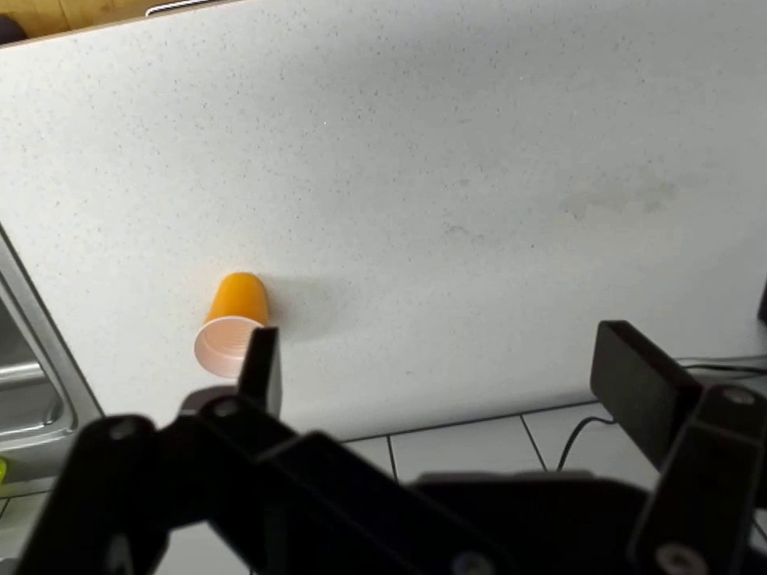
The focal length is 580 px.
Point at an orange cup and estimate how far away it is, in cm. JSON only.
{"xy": [238, 314], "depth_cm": 61.6}
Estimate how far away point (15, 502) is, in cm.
91.6
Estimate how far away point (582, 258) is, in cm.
73.5
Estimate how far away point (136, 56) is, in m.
0.58
